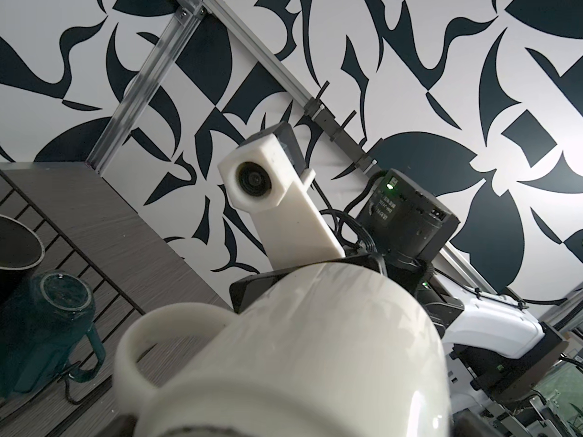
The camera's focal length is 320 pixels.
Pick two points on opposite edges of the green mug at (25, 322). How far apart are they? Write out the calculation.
Physical size ~ 10.9 cm
Edge pixels: (18, 286), (38, 388)
Size in pixels = sqrt((38 - 18)**2 + (388 - 286)**2) = 104 px
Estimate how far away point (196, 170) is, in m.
0.821
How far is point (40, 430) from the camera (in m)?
0.353
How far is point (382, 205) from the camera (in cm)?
24.0
